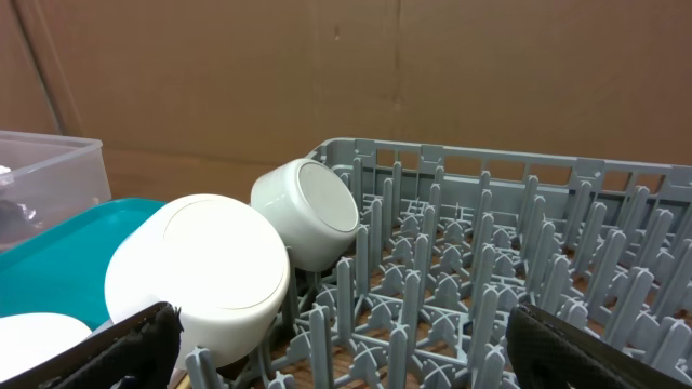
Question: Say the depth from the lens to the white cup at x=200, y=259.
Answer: 8.5 inches

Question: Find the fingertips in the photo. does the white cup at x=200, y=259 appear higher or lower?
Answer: higher

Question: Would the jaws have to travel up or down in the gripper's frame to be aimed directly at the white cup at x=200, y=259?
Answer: down

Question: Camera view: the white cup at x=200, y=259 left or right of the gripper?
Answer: left

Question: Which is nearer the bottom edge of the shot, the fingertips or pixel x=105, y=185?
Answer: the fingertips

